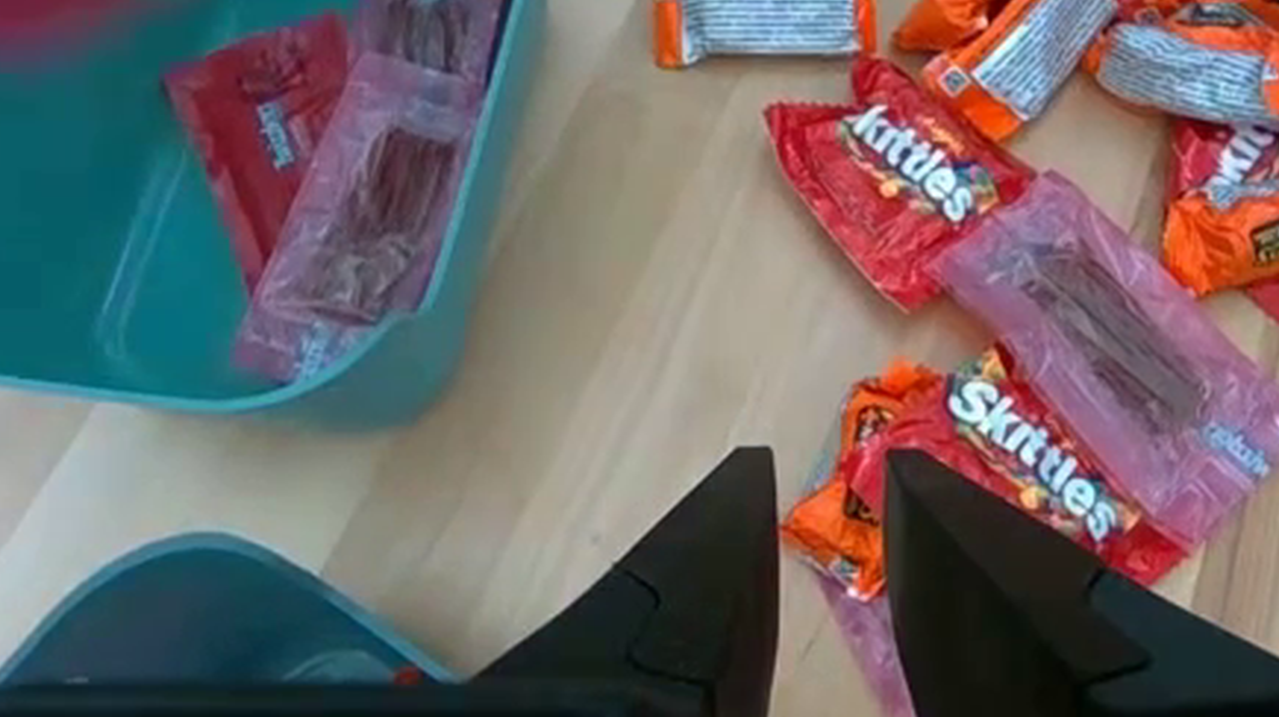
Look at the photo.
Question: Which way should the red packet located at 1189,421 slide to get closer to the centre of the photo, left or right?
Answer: Left

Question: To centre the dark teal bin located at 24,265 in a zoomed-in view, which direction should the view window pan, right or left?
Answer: Left

